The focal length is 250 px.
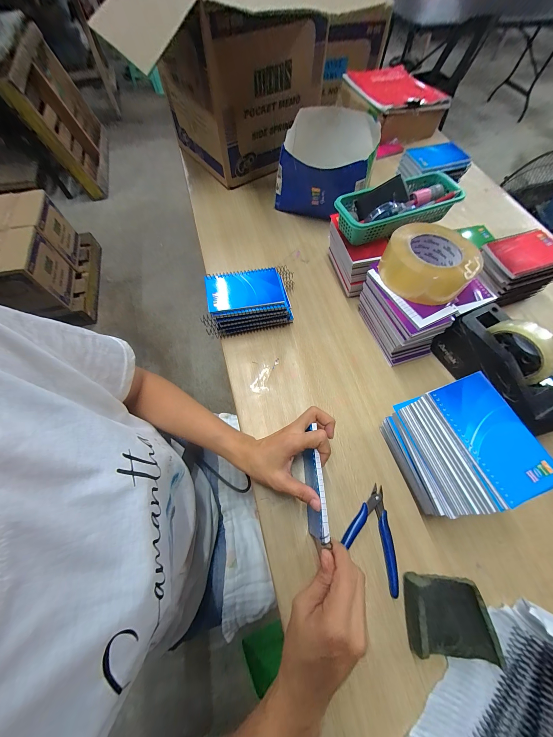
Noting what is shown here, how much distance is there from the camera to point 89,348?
0.272 metres

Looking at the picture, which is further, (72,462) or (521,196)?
(521,196)

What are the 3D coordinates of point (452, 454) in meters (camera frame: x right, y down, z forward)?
(0.202, 0.100, 0.287)

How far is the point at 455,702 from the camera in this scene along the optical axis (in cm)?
27.8

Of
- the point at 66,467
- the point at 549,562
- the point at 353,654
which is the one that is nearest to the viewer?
the point at 66,467

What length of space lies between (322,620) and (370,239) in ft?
1.729

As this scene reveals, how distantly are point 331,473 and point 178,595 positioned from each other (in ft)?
0.876

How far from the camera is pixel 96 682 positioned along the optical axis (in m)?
0.161

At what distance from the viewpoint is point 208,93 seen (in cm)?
55.1

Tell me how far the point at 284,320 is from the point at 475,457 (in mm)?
345

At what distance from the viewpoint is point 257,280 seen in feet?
1.503

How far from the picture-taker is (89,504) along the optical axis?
0.196 metres

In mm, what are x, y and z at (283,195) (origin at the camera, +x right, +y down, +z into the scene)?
(17, -425, 610)

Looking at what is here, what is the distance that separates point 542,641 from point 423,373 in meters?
0.351

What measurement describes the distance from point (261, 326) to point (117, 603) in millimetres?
399

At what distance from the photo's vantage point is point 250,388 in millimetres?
428

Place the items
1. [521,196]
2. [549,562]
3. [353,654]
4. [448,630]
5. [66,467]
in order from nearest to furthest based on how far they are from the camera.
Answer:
1. [66,467]
2. [353,654]
3. [448,630]
4. [549,562]
5. [521,196]

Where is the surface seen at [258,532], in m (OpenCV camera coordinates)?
(-0.036, 0.323, 0.490)

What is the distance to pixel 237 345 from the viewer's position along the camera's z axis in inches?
18.37

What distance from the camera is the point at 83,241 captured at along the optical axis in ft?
5.707

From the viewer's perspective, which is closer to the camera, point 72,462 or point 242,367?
point 72,462

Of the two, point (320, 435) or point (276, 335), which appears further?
point (276, 335)

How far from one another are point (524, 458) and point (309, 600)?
0.879 ft
